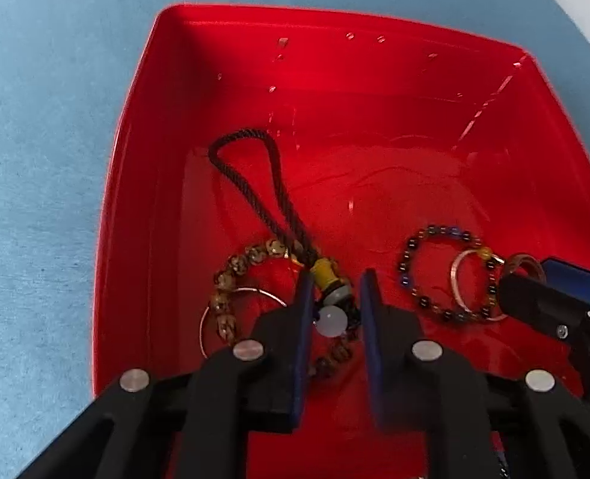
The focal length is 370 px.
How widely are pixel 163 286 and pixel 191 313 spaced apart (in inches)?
0.72

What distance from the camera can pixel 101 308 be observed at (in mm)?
114

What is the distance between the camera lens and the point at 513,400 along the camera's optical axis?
0.215 ft

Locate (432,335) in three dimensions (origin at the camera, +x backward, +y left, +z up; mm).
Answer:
(-180, -70, -52)

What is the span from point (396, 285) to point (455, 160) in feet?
0.34

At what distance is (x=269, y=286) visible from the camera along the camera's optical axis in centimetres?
17.7

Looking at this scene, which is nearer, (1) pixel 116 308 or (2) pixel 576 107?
(1) pixel 116 308

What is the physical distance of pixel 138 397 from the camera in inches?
2.73

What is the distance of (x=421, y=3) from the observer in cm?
31.0

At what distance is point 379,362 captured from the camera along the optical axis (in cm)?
7.9

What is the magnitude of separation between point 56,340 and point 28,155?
0.12m

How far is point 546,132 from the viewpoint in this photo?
0.19 metres

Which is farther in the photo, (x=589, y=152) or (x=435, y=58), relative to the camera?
(x=589, y=152)

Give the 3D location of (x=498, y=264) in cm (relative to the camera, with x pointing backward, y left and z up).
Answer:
(-19.6, -12.0, -1.8)

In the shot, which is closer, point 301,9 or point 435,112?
point 301,9

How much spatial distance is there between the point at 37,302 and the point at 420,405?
0.19 m

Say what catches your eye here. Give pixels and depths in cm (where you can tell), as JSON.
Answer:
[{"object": "black cord pendant", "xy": [268, 199]}, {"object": "red tray", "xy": [137, 134], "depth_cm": 14.8}]

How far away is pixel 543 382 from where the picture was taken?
6.2cm
